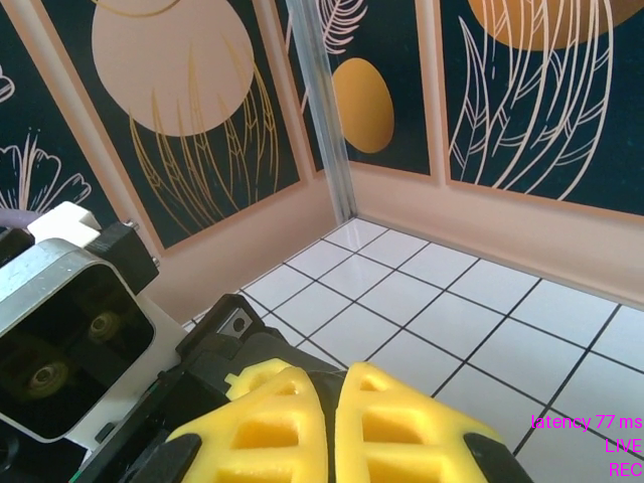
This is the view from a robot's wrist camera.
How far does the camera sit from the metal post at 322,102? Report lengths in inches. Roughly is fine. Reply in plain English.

Estimated at 31 inches.

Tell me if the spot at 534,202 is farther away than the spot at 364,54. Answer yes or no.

no

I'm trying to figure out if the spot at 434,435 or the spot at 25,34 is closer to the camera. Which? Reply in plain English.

I'd say the spot at 434,435.

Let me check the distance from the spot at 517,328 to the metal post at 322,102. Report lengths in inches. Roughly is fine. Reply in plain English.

It comes to 22 inches.

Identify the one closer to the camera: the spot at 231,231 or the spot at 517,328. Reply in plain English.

Closer: the spot at 517,328

